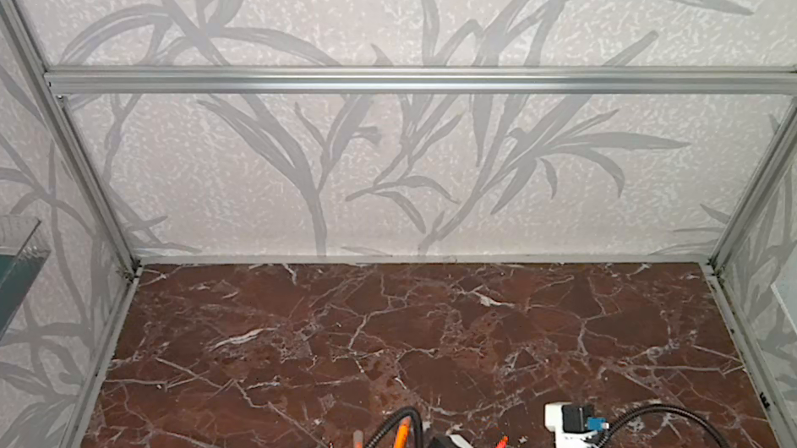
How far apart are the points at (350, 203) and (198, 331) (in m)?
0.368
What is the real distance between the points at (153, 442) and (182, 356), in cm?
17.0
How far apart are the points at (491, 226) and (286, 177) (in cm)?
40.8
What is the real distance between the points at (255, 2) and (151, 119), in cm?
27.9
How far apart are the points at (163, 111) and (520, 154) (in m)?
0.611
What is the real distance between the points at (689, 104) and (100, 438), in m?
1.101
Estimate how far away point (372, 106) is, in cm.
102.6
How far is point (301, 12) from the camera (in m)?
0.908
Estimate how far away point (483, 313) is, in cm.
115.7
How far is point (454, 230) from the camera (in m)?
1.229
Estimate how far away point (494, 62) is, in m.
0.972
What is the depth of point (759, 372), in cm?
112.4
